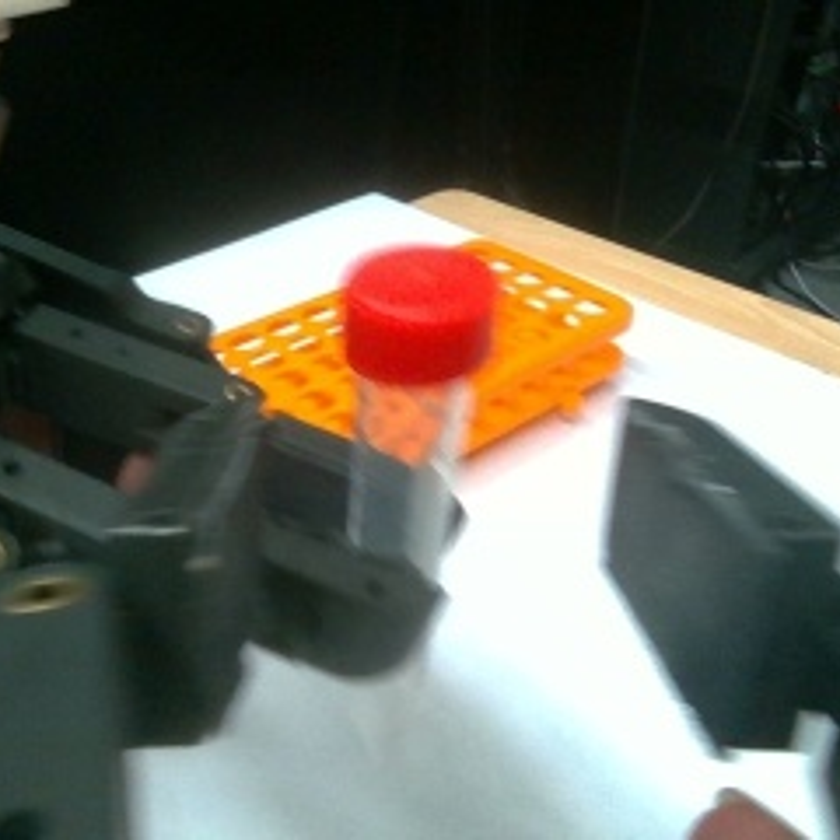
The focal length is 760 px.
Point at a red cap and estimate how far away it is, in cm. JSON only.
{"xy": [421, 288], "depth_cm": 9.2}
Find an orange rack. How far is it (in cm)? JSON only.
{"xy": [561, 320], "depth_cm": 39.5}
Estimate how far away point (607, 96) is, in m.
1.49
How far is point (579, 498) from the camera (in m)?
0.35
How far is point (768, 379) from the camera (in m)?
0.41
